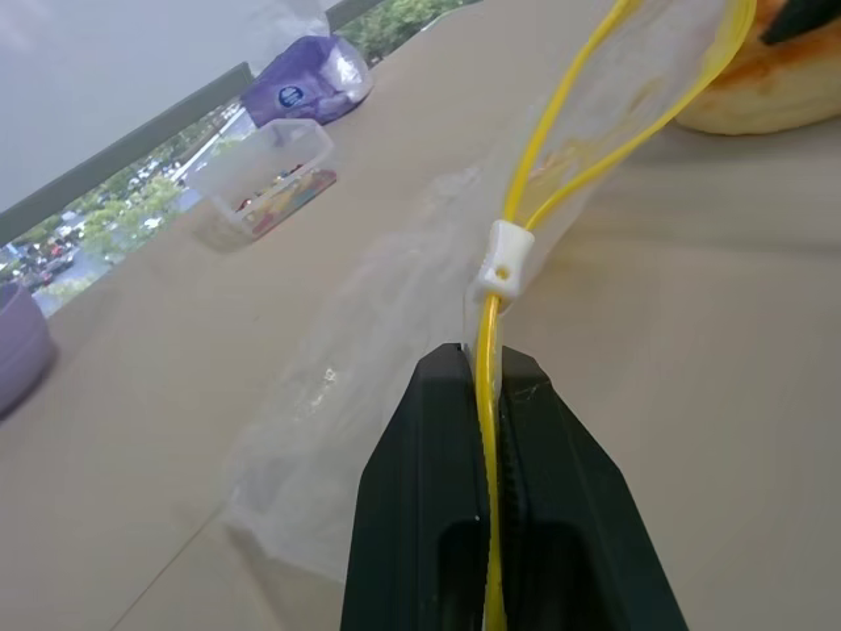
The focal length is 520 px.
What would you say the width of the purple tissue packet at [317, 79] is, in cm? Roughly 6.9 cm.
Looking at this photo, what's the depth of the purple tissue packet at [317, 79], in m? Roughly 0.432 m.
